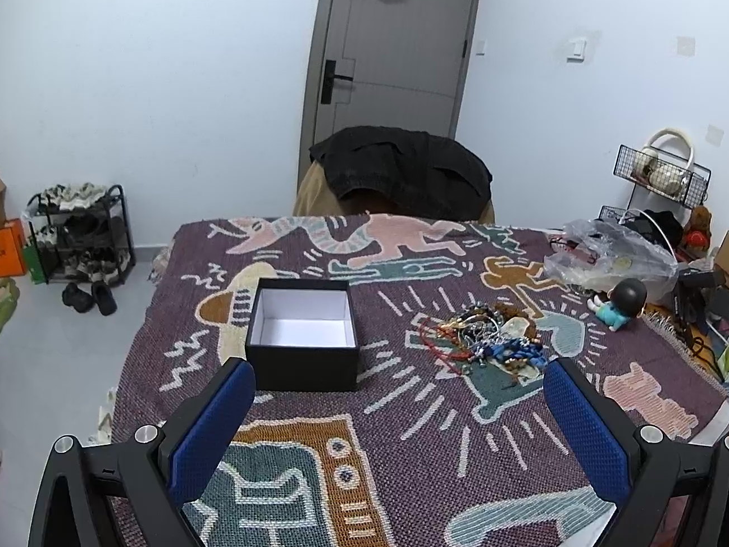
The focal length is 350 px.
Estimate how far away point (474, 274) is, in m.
0.57
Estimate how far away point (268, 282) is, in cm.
37.1
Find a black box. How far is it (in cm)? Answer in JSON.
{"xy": [302, 335], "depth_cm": 37.8}
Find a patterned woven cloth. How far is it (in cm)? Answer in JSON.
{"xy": [429, 482], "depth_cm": 24.2}
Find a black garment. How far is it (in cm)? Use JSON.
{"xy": [429, 176], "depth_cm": 86.9}
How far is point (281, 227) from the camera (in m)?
0.60
